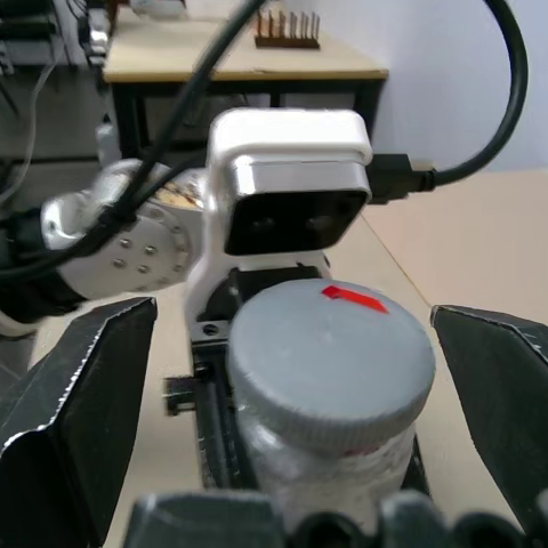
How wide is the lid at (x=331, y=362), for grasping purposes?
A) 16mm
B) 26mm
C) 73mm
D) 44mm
D) 44mm
